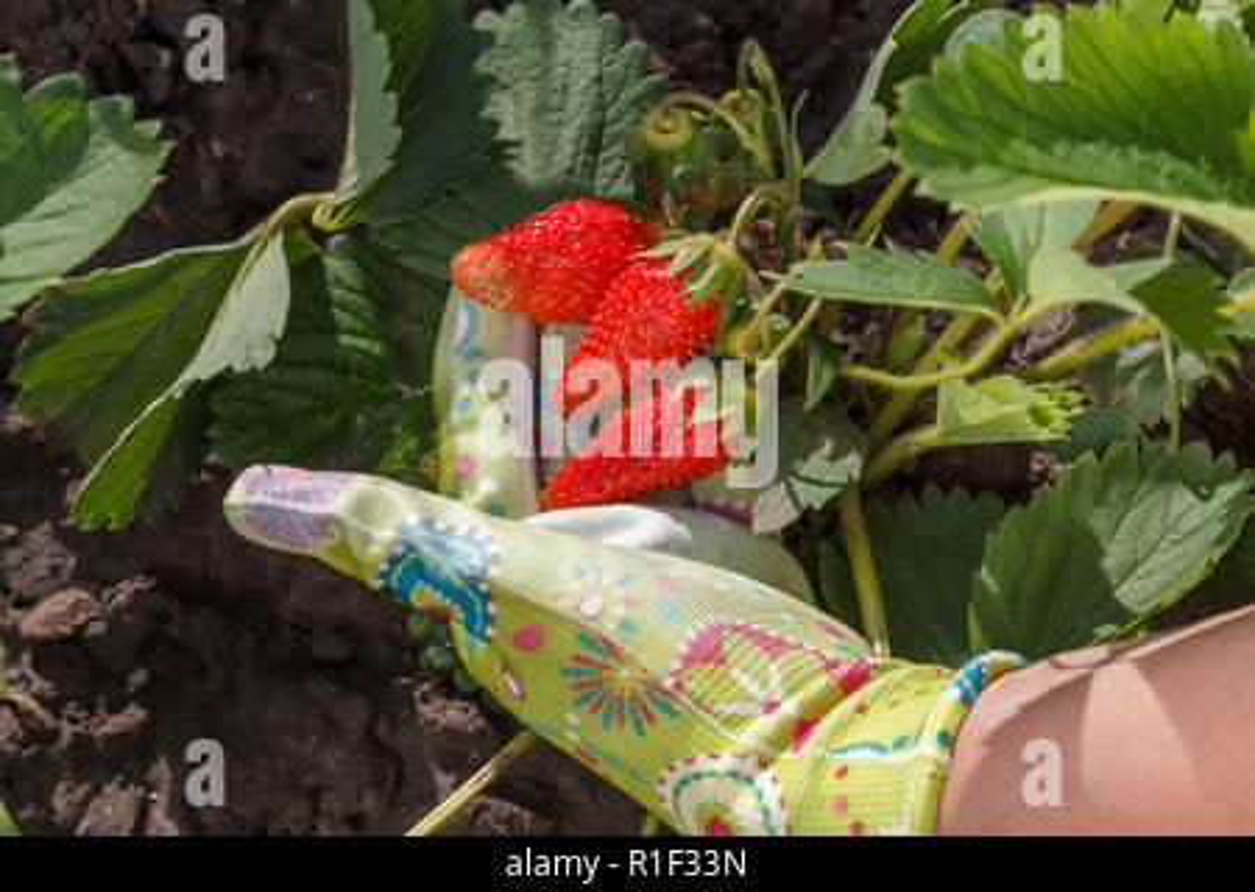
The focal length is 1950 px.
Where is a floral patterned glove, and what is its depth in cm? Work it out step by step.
Position in the image: (651, 653)
Edges: (244, 480), (941, 781)
Apparent size = √((941 − 244)² + (781 − 480)²) = 759 px
Real size ≈ 15.8 cm
Depth = focal length × real size / apparent size = 1950 × 15.8 / 759 = 40.6 cm
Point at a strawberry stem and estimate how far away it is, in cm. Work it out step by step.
Position in the image: (1169, 352)
Edges: (1172, 216), (1172, 452)
Apparent size = 452 − 216 = 236 px
Real size ≈ 5.2 cm
Depth = focal length × real size / apparent size = 1950 × 5.2 / 236 = 43.0 cm
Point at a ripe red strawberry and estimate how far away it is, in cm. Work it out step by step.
Position in the image: (556, 260)
Edges: (461, 288), (662, 229)
Apparent size = √((662 − 461)² + (288 − 229)²) = 209 px
Real size ≈ 4.7 cm
Depth = focal length × real size / apparent size = 1950 × 4.7 / 209 = 43.9 cm
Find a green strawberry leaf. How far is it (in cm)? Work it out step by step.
Position in the image: (149, 366)
Edges: (73, 519), (271, 235)
Apparent size = √((271 − 73)² + (519 − 235)²) = 346 px
Real size ≈ 8.2 cm
Depth = focal length × real size / apparent size = 1950 × 8.2 / 346 = 46.2 cm
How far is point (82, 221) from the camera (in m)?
0.434
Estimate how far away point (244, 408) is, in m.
0.475
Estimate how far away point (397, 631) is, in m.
0.514
